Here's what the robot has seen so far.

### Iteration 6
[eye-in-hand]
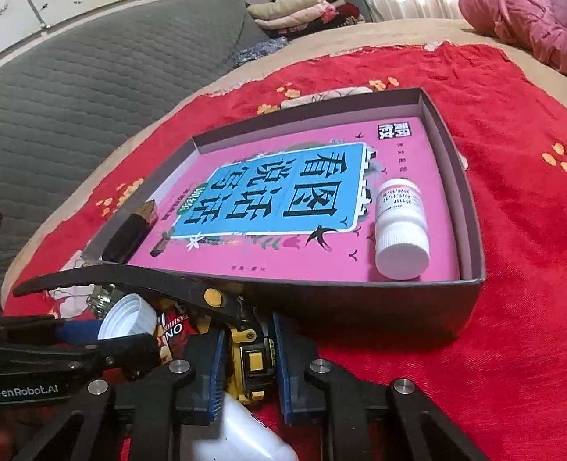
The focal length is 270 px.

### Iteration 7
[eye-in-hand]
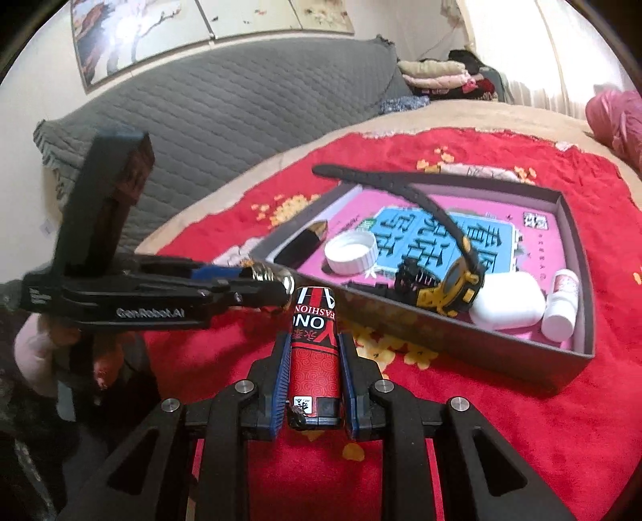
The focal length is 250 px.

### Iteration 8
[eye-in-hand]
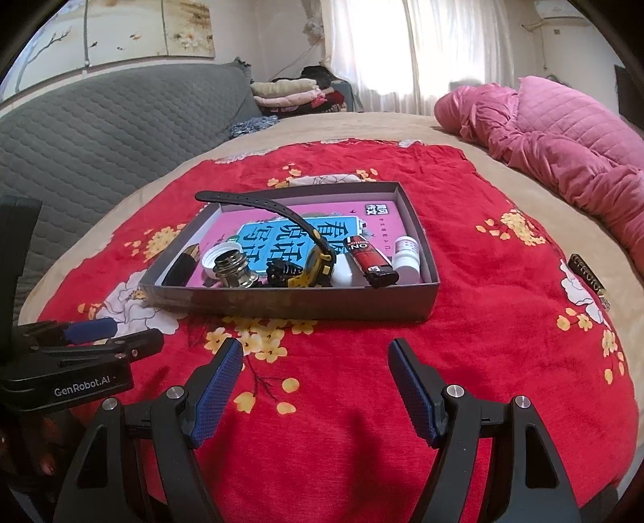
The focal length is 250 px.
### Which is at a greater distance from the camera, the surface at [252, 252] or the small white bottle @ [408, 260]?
The surface at [252, 252]

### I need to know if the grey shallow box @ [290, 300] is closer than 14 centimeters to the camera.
No

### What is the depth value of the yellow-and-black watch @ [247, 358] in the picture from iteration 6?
9.9 centimeters

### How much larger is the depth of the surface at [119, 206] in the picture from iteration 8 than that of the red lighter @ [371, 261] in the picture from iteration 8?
40.0 centimeters

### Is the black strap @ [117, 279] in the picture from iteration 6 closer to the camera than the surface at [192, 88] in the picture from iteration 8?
Yes

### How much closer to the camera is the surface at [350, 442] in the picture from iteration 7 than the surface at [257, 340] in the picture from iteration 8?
9.0 centimeters

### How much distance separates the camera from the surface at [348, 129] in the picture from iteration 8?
94.4 centimeters

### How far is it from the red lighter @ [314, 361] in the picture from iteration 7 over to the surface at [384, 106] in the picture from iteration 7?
152.5 centimeters

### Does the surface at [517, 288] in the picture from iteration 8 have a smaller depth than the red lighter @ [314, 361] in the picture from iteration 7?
No

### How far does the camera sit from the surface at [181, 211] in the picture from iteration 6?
25.7 centimeters

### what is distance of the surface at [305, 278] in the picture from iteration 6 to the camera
14.3 centimeters

